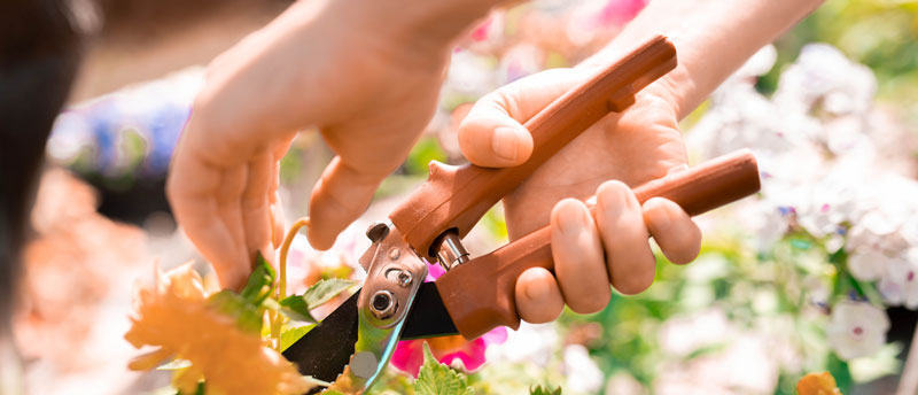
Where along the depth axis is the shear handle grip @ column 503, row 266, counting from the camera? Roughly is fine.
The camera is 0.36 meters from the shear handle grip @ column 503, row 266.
Find the true width of the pink flower @ column 445, row 346. Roughly is fine.
I'd put it at 0.05 meters.
From end to end, how long is the shear handle grip @ column 503, row 266? Roughly is fine.
It comes to about 0.12 meters.
Which object lies further away from the lens, the shear blade @ column 343, row 333 or the pink flower @ column 445, row 346?
The farther one is the pink flower.
